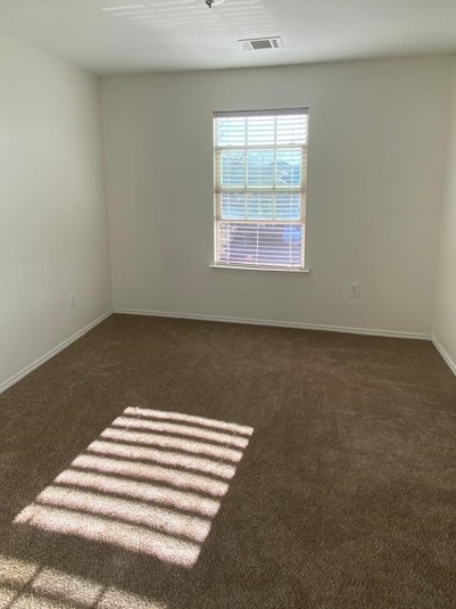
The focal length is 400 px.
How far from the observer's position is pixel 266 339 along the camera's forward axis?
3849mm

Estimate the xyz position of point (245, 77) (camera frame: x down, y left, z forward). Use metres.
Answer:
(-2.13, -0.16, 3.40)

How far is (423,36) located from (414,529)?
3014mm

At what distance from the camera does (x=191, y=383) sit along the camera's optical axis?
314 cm

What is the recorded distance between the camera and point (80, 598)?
67.1 inches

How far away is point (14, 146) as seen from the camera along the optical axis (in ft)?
9.07

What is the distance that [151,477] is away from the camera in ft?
7.44

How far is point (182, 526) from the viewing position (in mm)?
1994

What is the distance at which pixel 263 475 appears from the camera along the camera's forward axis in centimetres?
228

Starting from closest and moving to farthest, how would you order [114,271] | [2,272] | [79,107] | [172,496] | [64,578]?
1. [64,578]
2. [172,496]
3. [2,272]
4. [79,107]
5. [114,271]

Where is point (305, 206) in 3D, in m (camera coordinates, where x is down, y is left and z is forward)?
(-0.96, -0.74, 3.69)

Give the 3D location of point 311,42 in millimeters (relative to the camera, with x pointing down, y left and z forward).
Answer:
(-1956, -622, 2665)

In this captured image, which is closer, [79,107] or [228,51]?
[228,51]

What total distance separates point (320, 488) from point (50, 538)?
4.18 feet

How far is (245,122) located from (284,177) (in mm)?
651

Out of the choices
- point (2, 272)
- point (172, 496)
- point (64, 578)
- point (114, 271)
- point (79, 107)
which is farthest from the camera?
point (114, 271)

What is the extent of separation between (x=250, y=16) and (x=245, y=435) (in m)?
2.57

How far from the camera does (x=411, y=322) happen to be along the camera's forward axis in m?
3.82

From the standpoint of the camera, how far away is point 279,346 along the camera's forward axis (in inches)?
146

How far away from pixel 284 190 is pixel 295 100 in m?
0.83

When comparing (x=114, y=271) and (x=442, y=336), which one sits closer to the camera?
(x=442, y=336)

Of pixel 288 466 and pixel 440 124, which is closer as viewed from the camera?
pixel 288 466

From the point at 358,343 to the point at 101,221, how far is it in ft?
9.30
